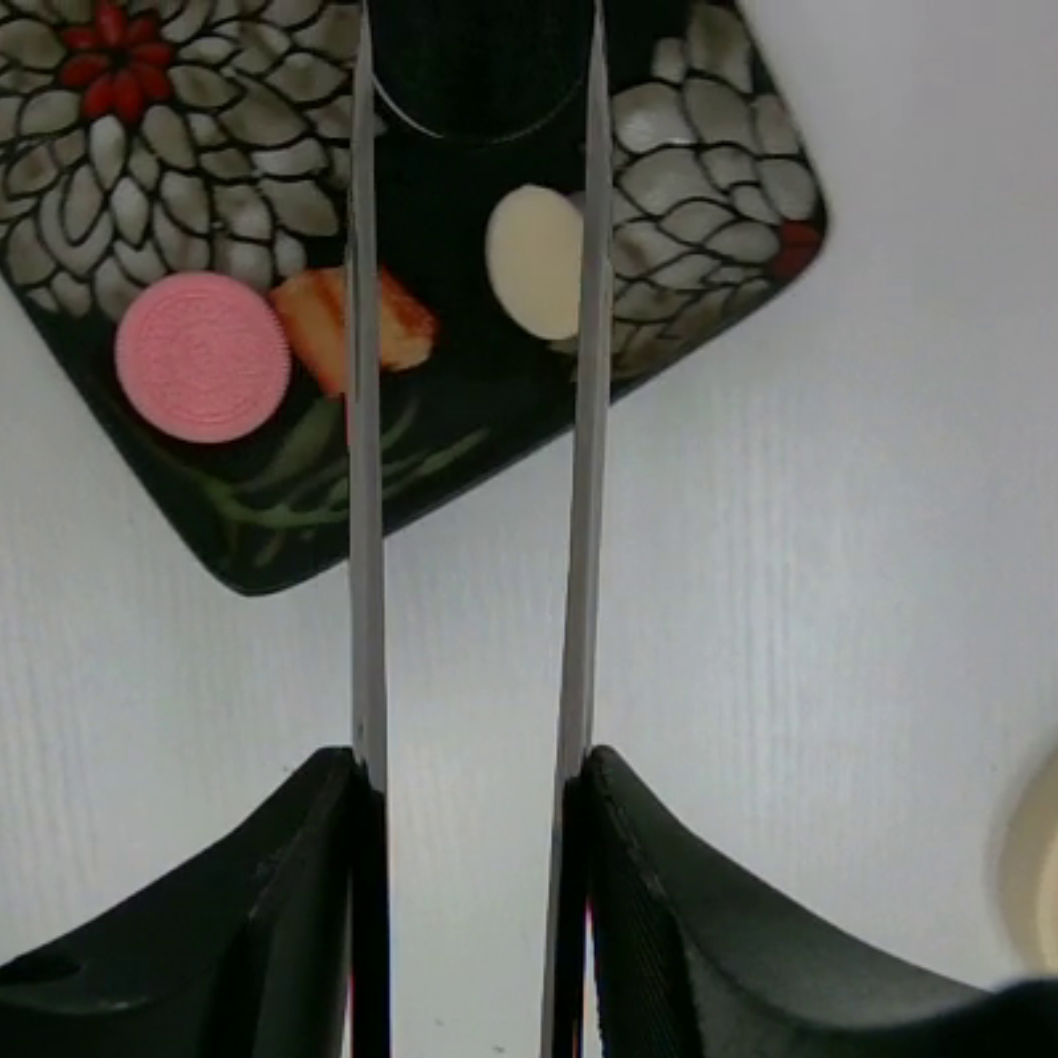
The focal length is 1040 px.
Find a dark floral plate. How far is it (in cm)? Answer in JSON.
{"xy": [131, 144], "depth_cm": 26.7}
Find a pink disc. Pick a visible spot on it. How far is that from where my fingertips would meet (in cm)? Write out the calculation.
Where the fingertips would meet: at (465, 771), depth ≈ 14.9 cm
Pink disc: at (200, 343), depth ≈ 26.8 cm
Forward = object depth - fingertip depth = 26.8 - 14.9 = 11.9 cm
Right of the fingertips ≈ -6.8 cm
Down from the fingertips ≈ -9.6 cm
Distance = √(forward² + right² + down²) = √(11.9² + (-6.8)² + (-9.6)²) = 16.7 cm
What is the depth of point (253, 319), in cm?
27.1
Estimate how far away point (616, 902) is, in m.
0.112
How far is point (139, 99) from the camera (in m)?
0.265
